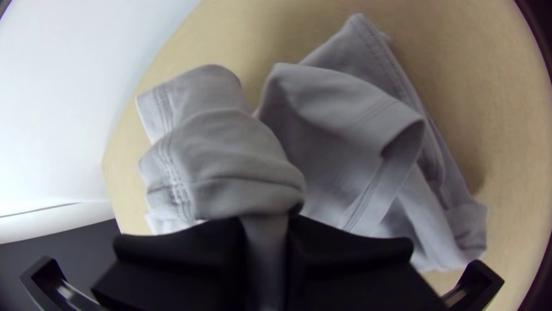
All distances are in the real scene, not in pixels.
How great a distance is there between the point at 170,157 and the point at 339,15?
165mm

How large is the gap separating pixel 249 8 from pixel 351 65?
0.412ft

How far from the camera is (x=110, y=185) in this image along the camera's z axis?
0.399m

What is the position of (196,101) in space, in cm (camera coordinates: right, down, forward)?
(-3.8, -3.2, 10.7)

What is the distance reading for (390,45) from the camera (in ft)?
0.360

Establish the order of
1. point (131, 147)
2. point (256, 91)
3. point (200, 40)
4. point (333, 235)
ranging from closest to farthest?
point (333, 235), point (256, 91), point (200, 40), point (131, 147)

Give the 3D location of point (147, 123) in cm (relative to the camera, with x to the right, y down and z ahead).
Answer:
(-7.9, -2.3, 11.8)

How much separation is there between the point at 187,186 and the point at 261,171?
3.5cm

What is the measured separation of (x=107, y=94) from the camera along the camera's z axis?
0.274 metres

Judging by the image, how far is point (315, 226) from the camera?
0.070m

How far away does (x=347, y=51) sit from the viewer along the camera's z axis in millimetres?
122

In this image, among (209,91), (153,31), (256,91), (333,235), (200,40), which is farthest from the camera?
(153,31)

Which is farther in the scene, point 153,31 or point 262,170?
point 153,31

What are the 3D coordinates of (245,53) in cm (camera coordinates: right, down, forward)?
(-1.7, -9.9, 17.2)

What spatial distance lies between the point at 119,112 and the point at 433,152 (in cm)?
49.1

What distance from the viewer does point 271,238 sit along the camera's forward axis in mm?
73

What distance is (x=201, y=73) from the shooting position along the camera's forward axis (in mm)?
113

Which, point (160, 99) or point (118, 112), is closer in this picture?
point (160, 99)

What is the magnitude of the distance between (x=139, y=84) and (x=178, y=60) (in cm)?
11.7

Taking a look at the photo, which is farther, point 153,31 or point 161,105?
point 153,31

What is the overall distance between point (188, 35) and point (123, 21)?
10.9cm

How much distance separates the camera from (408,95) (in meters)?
0.106

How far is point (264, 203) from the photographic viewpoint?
0.253ft
